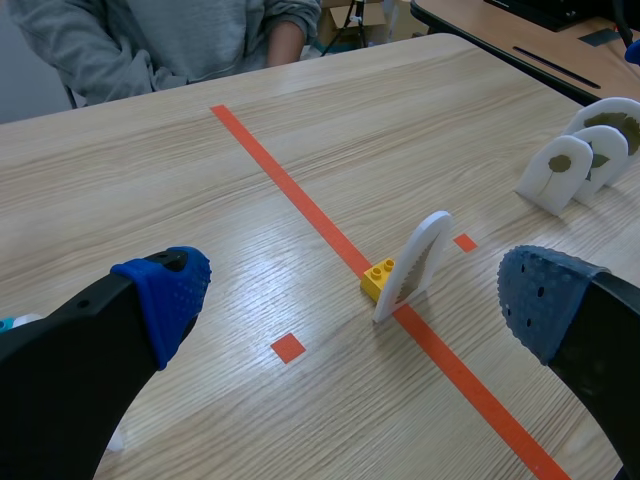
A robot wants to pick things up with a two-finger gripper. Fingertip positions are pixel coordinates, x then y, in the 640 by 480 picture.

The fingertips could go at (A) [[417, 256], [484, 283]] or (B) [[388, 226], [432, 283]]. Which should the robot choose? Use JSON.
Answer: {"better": "B", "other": "finger_hits_object"}

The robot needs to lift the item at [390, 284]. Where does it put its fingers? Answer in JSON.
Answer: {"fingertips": [[381, 274], [462, 224]]}

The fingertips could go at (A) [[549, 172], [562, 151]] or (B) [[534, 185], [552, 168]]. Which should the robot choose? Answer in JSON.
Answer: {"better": "A", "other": "misses"}

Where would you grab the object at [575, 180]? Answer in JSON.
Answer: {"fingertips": [[533, 152], [591, 177]]}

